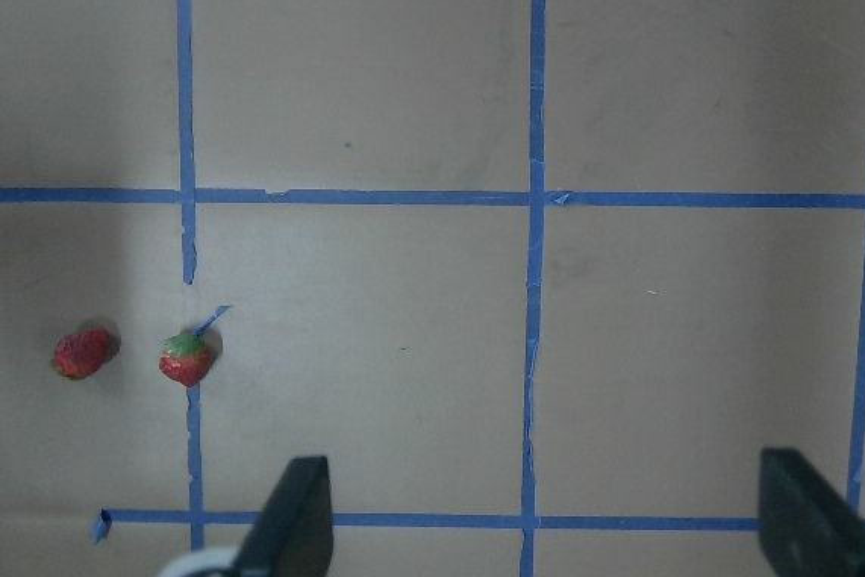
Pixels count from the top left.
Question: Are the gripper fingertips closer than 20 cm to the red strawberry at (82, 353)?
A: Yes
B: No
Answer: B

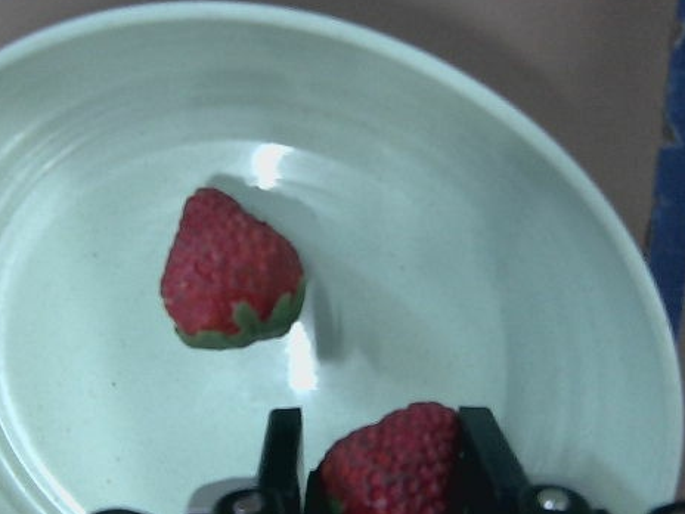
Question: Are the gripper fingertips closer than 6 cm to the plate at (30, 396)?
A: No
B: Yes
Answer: A

